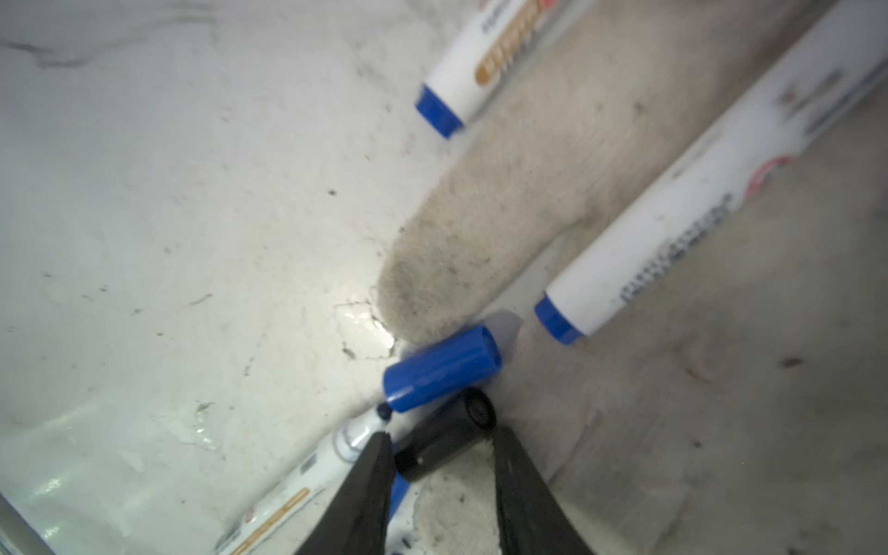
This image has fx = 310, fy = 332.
> Determine the lateral and vertical displacement of the end effector required to align it with the blue pen cap at pixel column 442, row 368 in the gripper's own frame. Tell me briefly.
Approximately 2 mm right and 24 mm up.
> What is the projected distance from the fingertips to the white knitted glove at pixel column 504, row 206 along the approach direction? Tell me briefly.
Looks like 15 mm.
> Determine whether the white knitted glove at pixel column 504, row 206 is positioned to the right of the gripper in the frame. Answer yes or no.
Yes.
> Which way in the onboard image, up or down, gets the tool pointing at the white knitted glove at pixel column 504, row 206? Answer in a sentence.
Head up to aim at the white knitted glove at pixel column 504, row 206.
> The uncapped pen at pixel column 336, row 451: nearer than 20 mm to the end effector's fingertips? Answer yes or no.
No.
> How far left/right, up/down and in/out from the fingertips is the black pen cap at pixel column 444, row 440? Tell me briefly.
Estimate: 3 mm right, 8 mm up and 4 mm back.
